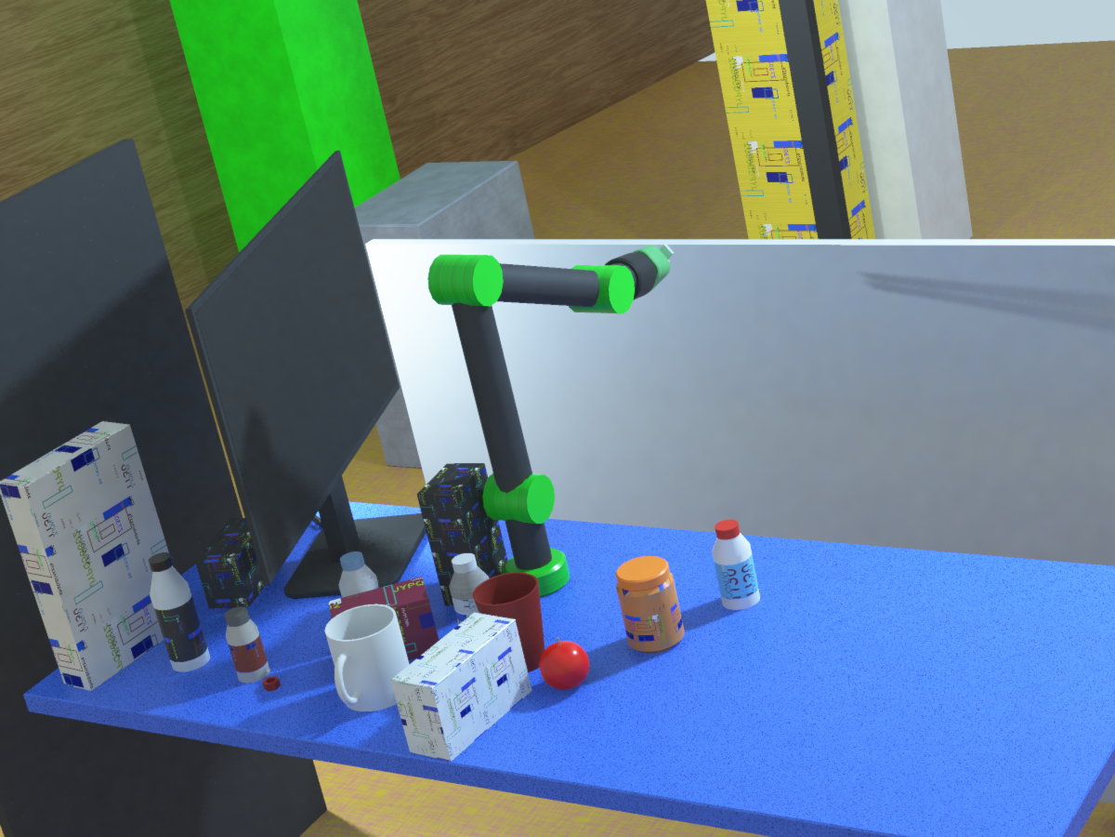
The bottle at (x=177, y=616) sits 9.4 feet from the camera.
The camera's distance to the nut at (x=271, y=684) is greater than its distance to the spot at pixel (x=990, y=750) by 1.5 feet.
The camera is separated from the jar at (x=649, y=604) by 8.7 feet.
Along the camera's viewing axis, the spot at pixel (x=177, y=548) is 11.0 feet out.
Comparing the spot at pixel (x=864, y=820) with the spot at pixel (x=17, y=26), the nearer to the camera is the spot at pixel (x=864, y=820).
